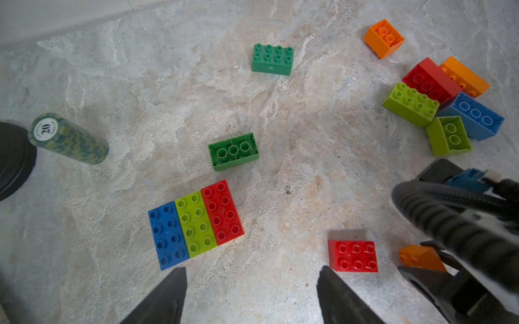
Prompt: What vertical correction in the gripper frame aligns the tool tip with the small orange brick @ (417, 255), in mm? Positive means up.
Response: -81

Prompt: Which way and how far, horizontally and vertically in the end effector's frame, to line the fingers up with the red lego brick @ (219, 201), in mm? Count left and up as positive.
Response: 38, -36

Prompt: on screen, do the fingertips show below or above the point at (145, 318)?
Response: above

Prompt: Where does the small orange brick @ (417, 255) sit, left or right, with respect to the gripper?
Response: right

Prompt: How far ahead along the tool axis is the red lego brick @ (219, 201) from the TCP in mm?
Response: 106

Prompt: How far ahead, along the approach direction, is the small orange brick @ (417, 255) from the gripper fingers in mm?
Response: 75

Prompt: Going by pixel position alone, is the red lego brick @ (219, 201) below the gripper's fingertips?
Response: no

